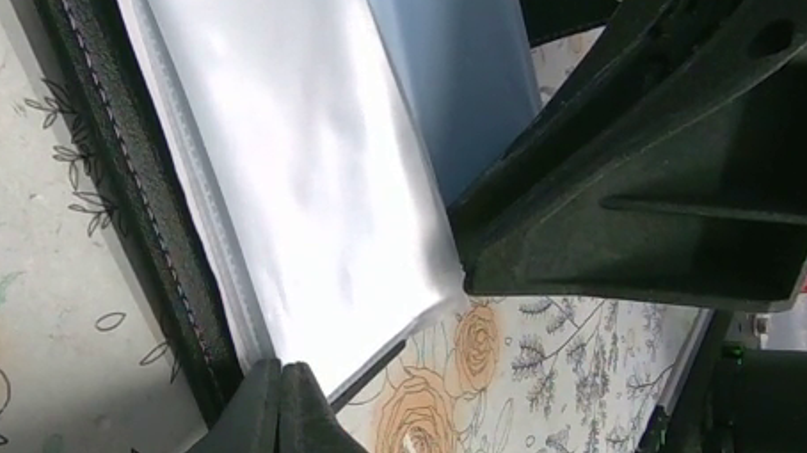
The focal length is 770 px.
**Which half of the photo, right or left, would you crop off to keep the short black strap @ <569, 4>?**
left

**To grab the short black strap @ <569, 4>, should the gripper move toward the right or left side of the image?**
right

